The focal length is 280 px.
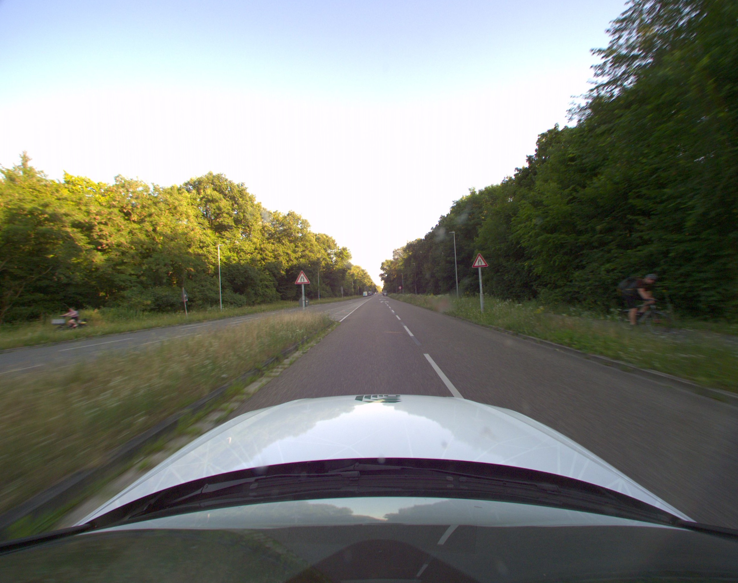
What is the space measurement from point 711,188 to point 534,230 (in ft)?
20.6

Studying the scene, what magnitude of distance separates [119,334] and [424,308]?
74.0 feet

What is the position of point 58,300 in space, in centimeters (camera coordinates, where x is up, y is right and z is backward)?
(-102, -3051, -2667)

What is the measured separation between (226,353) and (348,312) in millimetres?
16448

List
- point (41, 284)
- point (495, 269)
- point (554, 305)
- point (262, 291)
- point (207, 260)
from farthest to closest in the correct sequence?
point (262, 291)
point (207, 260)
point (41, 284)
point (495, 269)
point (554, 305)

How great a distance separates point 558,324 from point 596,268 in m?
5.72

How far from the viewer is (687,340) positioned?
4.90 m

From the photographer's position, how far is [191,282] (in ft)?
101

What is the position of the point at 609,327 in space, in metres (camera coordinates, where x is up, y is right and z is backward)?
(-0.97, 6.22, -7.29)

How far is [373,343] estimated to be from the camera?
838 cm

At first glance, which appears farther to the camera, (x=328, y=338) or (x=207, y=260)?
(x=207, y=260)

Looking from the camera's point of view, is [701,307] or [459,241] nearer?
[701,307]

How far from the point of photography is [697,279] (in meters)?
8.60

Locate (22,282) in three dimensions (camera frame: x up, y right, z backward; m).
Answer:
(0.61, -30.59, -24.04)

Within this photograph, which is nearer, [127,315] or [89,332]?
[89,332]

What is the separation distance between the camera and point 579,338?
22.5 ft

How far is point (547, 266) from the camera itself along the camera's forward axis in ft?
52.7

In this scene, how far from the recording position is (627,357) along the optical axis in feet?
17.9

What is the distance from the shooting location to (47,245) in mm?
28441

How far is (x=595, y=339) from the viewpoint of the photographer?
6527 millimetres

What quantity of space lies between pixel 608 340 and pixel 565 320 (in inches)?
104

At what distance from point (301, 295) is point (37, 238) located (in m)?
38.6

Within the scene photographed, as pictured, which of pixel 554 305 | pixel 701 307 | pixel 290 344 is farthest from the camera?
pixel 554 305
